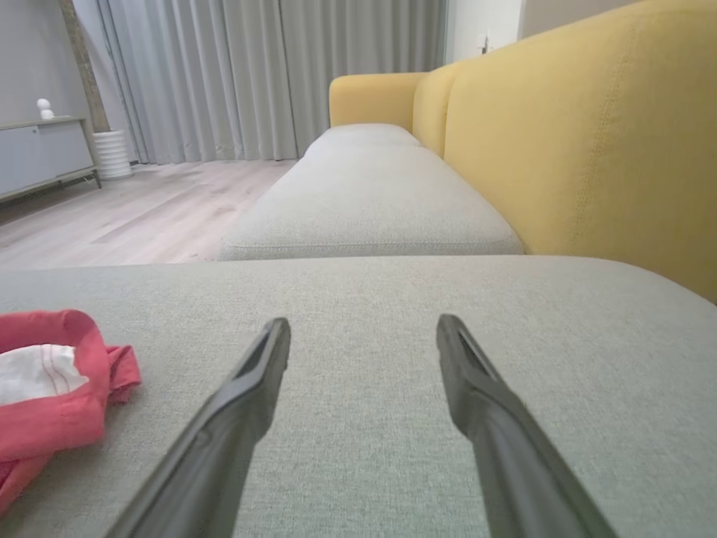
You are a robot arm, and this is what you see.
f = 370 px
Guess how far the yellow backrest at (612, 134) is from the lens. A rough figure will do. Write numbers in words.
Fifty-two centimetres.
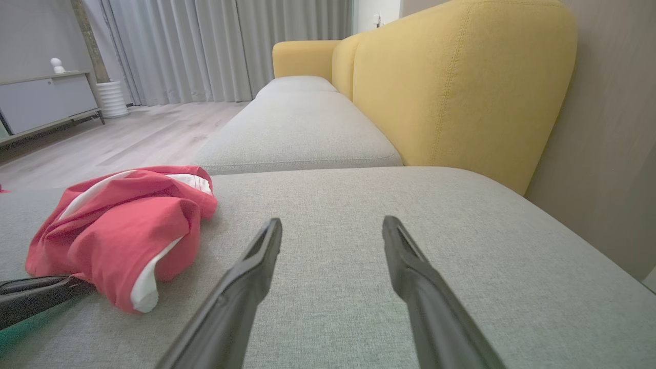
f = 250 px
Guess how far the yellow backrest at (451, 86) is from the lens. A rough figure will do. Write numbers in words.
Fifty-two centimetres.
